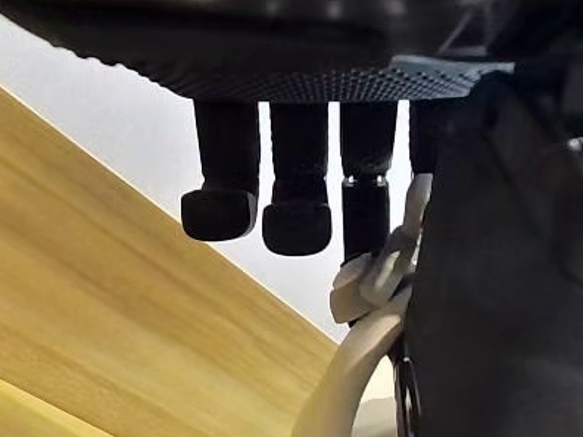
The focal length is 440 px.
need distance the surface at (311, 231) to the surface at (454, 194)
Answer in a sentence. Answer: A straight line from the surface at (311, 231) to the surface at (454, 194) would be 7 cm long.
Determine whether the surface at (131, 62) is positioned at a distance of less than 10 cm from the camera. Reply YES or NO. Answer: YES.
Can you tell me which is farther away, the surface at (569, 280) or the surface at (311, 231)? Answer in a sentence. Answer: Of the two, the surface at (569, 280) and the surface at (311, 231), the farther is the surface at (311, 231).
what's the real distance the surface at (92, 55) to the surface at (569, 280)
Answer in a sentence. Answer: The surface at (92, 55) and the surface at (569, 280) are 7 cm apart.
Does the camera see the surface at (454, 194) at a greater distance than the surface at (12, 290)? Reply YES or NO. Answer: NO.
